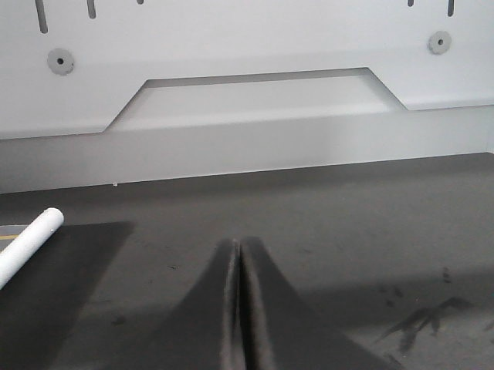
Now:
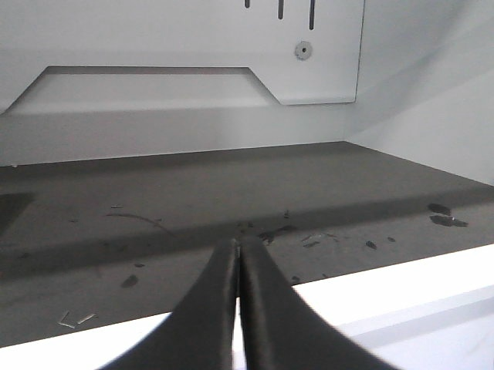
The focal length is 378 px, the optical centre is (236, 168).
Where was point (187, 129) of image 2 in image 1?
[292, 142]
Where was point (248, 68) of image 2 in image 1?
[367, 68]
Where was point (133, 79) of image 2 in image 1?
[234, 89]
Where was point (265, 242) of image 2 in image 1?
[429, 328]
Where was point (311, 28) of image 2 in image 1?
[450, 15]
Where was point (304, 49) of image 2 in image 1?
[440, 41]
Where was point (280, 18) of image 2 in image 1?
[410, 6]
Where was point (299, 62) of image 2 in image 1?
[432, 57]
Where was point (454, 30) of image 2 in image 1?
out of view
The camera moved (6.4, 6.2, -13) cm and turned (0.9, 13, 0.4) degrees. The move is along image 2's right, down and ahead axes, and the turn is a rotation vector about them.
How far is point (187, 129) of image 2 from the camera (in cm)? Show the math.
Same point in image 1: (292, 142)
Lens distortion: small
Without the rotation = (292, 142) rotated by (-0.9, -13, -0.4) degrees = (206, 148)
Disparity in x = 206 - 187 = 19 px
Pixels from centre = 206 - 236 = -30 px
Depth = (focal length × move right - pixels from centre × move ahead) / disparity = (378 × 6.4 - (-30) × (-13)) / 19 = (2419.2 - 390) / 19 = 2029.2 / 19 = 106.8 cm
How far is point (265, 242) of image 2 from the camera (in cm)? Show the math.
Same point in image 1: (429, 328)
Lens distortion: small
Without the rotation = (429, 328) rotated by (-0.9, -13, -0.4) degrees = (332, 321)
Disparity in y = 321 - 242 = 79 px
Pixels from centre = 321 - 168 = 153 px
Depth = (focal length × move down - pixels from centre × move ahead) / disparity = (378 × 6.2 - 153 × (-13)) / 79 = (2343.6 - (-1989)) / 79 = 4332.6 / 79 = 54.8 cm
